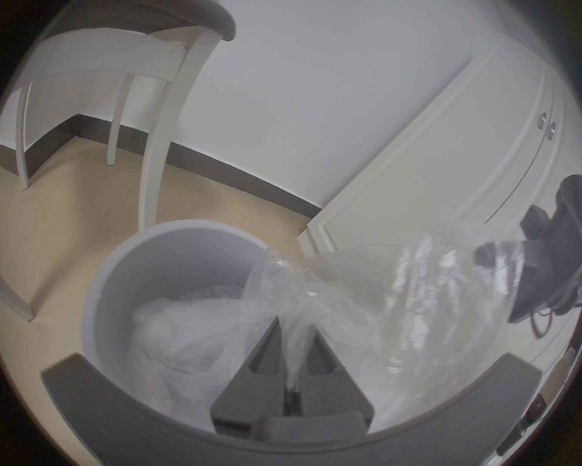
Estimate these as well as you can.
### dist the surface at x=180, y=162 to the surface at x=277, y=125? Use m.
~0.401 metres

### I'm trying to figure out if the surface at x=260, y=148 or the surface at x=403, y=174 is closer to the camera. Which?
the surface at x=403, y=174

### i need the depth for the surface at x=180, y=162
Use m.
~0.499 metres

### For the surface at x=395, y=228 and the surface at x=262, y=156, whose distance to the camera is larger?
the surface at x=262, y=156

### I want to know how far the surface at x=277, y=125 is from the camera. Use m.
~0.521 metres

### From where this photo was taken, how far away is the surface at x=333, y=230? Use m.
~0.569 metres

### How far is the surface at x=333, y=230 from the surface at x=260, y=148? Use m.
~0.435 metres

